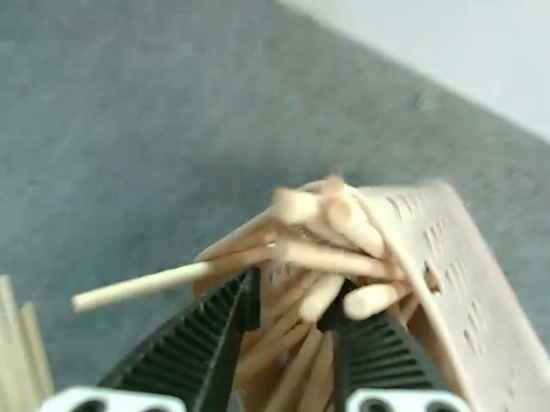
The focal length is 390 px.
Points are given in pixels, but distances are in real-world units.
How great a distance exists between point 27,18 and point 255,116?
227mm

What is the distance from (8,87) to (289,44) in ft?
0.82

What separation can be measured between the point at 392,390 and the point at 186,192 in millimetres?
238

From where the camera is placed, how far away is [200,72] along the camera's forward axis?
35.2 cm

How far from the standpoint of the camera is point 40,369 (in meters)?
0.21

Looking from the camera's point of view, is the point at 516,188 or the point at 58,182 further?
the point at 516,188

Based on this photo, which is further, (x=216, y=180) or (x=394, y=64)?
(x=394, y=64)

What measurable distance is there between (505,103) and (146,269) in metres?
0.36

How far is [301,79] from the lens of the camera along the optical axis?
37.1 cm

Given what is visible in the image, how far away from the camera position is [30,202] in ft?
0.87

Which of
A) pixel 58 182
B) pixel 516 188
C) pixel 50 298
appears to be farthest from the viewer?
pixel 516 188

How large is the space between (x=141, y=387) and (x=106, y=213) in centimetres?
21.8

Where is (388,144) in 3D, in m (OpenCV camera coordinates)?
(0.092, -0.056, 0.348)

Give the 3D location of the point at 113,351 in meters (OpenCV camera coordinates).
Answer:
(-0.101, 0.085, 0.229)

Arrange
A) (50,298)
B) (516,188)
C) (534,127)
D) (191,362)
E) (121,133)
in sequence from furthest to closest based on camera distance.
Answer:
(534,127), (516,188), (121,133), (50,298), (191,362)

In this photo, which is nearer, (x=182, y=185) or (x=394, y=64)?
(x=182, y=185)

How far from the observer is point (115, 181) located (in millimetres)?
284

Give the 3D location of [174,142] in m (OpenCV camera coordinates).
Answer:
(-0.088, -0.052, 0.310)

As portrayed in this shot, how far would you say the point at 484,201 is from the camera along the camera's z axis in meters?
0.33

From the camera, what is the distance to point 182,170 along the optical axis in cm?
29.9

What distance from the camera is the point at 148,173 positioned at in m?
0.29

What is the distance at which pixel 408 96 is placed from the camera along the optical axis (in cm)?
38.5

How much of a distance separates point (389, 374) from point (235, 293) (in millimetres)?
51
